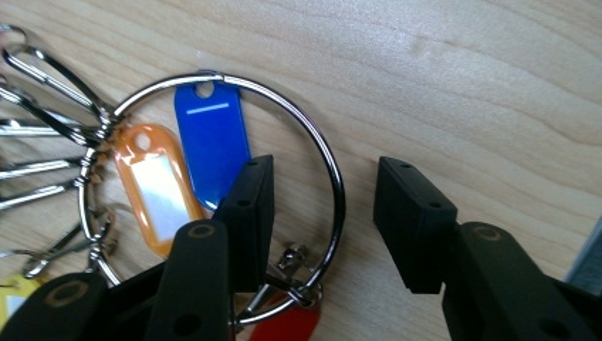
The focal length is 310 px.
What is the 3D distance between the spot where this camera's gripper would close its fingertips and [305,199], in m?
0.008

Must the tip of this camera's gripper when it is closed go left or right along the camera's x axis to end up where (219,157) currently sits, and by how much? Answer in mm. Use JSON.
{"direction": "left", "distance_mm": 36}

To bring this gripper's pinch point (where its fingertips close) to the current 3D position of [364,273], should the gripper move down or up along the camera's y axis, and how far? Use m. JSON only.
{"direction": "down", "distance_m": 0.032}

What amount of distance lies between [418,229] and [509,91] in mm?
72

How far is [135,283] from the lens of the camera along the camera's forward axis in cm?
6.4

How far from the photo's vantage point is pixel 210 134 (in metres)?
0.101

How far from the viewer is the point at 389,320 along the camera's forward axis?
118 mm

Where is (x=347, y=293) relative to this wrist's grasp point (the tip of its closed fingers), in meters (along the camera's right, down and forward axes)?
(0.009, 0.040, 0.004)

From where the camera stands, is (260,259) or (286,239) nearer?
(260,259)

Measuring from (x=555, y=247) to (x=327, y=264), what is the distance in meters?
0.088

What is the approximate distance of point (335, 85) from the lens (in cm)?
10.5

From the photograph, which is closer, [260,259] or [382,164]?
[260,259]

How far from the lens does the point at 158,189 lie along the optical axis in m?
0.105

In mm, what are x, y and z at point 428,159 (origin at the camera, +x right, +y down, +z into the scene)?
(45, -4, 109)

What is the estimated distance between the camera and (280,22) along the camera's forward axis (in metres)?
0.102

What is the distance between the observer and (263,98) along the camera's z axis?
105mm

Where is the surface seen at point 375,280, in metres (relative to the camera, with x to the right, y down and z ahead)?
(0.028, 0.041, 0.115)

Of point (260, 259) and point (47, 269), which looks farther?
point (47, 269)

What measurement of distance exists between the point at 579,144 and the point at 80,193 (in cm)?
17.6

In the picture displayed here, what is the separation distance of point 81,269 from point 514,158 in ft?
0.532

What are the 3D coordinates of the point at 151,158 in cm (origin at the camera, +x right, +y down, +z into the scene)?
(-5.0, -0.4, 10.4)

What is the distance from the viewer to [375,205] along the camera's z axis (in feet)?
0.356

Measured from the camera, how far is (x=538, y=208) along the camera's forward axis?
0.371ft

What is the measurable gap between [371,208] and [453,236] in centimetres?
4.4
